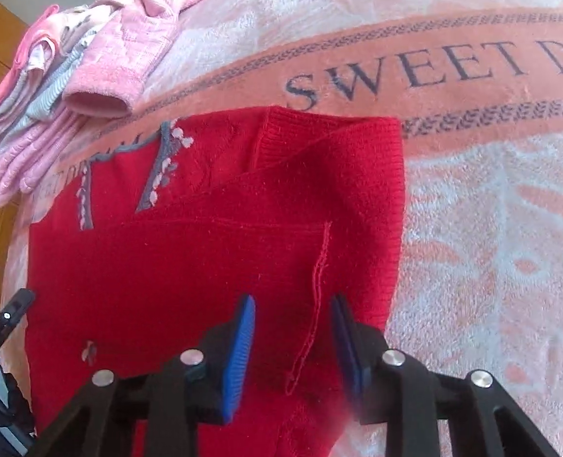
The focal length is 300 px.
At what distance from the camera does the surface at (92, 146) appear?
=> 35.0 centimeters from the camera.
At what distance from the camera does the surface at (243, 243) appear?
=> 16.4 centimeters from the camera.
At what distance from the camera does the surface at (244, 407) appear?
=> 14.0 centimeters from the camera.
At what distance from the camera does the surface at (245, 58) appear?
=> 25.0 centimeters from the camera.
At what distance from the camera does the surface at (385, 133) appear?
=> 13.8 centimeters from the camera.
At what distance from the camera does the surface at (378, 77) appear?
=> 17.7 centimeters from the camera.
